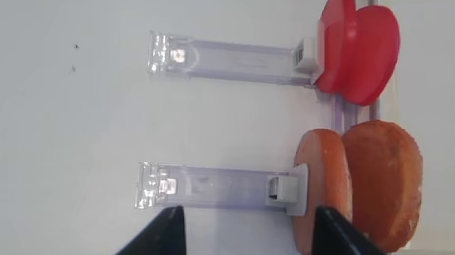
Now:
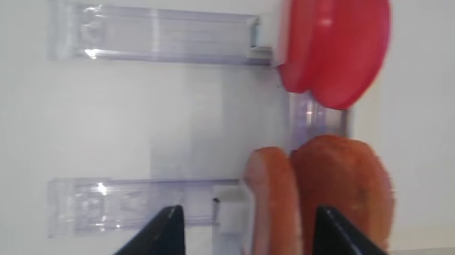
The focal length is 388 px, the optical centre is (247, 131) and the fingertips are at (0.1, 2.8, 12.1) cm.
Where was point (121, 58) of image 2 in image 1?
[199, 75]
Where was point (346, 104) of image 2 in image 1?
[372, 97]
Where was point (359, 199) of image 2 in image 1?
[393, 156]
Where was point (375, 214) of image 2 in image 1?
[407, 164]
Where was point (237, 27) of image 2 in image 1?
[283, 57]
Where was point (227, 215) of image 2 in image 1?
[283, 188]
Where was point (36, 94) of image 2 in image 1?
[136, 97]
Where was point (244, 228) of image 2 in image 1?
[298, 198]
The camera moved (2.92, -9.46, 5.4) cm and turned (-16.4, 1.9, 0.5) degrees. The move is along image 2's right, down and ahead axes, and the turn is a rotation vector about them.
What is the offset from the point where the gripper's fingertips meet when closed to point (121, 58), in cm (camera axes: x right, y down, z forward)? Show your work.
Same point in image 1: (199, 75)
Lens distortion: small
With the camera's turn undone = (199, 75) rotated by (16.4, -1.9, -0.5) degrees = (180, -47)
Disparity in y = -47 - 58 = -105 px
Pixels from centre = -47 - 131 = -178 px
Depth = (focal length * move down - pixels from centre * move ahead) / disparity = (388 * (-9.46) - (-178) * 5.4) / (-105) = (-3670.48 - (-961.2)) / (-105) = -2709.28 / (-105) = 25.8 cm
Right of the camera = (x - centre x) * depth / focal length = (121 - 247) * 25.8 / 388 = -8.4 cm
Down from the camera = (y - centre y) * depth / focal length = (58 - 131) * 25.8 / 388 = -4.9 cm
From the fingertips = (right, down, depth) - fingertips = (-8.4, -4.9, 25.8) - (0.1, 2.8, 12.1) = (-8.5, -7.7, 13.7) cm
Between the fingers? no
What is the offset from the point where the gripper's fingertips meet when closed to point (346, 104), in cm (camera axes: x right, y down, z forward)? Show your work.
Same point in image 1: (372, 97)
Lens distortion: small
With the camera's turn undone = (372, 97) rotated by (16.4, -1.9, -0.5) degrees = (365, -21)
Disparity in y = -21 - 104 = -125 px
Pixels from centre = -21 - 131 = -152 px
Depth = (focal length * move down - pixels from centre * move ahead) / disparity = (388 * (-9.46) - (-152) * 5.4) / (-125) = (-3670.48 - (-820.8)) / (-125) = -2849.68 / (-125) = 22.8 cm
Right of the camera = (x - centre x) * depth / focal length = (346 - 247) * 22.8 / 388 = 5.8 cm
Down from the camera = (y - centre y) * depth / focal length = (104 - 131) * 22.8 / 388 = -1.6 cm
From the fingertips = (right, down, depth) - fingertips = (5.8, -1.6, 22.8) - (0.1, 2.8, 12.1) = (5.7, -4.4, 10.7) cm
Between the fingers? no
